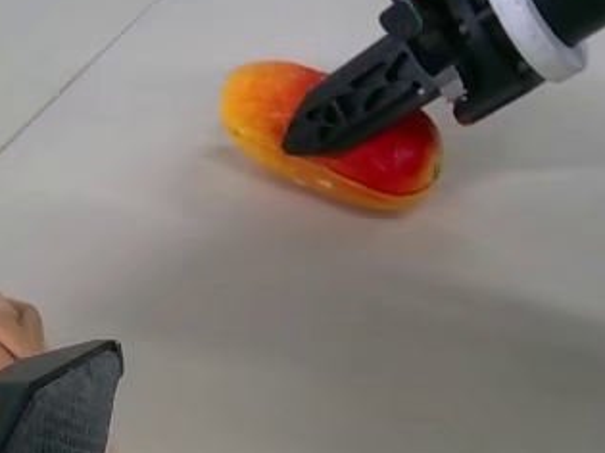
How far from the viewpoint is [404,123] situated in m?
0.307

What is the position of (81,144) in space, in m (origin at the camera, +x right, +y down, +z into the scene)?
(-0.110, -0.040, 0.386)

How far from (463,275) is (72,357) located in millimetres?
213

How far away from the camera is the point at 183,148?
0.374 metres

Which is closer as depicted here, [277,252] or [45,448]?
[45,448]

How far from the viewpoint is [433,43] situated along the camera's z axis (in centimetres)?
27.6

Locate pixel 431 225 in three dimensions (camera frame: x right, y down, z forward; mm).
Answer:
(52, 0, 310)

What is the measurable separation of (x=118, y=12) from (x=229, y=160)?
0.222 m

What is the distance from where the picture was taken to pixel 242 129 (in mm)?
343

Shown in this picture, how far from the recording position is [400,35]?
27.6 cm

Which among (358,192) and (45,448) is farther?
(358,192)

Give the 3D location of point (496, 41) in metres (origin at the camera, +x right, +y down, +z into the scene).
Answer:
(0.066, -0.063, 0.267)

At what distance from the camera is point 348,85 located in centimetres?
29.3

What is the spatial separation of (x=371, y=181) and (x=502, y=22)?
7.9 cm

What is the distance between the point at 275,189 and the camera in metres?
0.338

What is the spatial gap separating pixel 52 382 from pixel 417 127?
0.246 metres

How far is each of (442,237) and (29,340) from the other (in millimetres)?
198

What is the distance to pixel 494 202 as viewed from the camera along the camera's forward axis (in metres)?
0.320

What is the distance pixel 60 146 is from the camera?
1.268ft

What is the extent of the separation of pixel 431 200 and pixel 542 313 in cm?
7.8
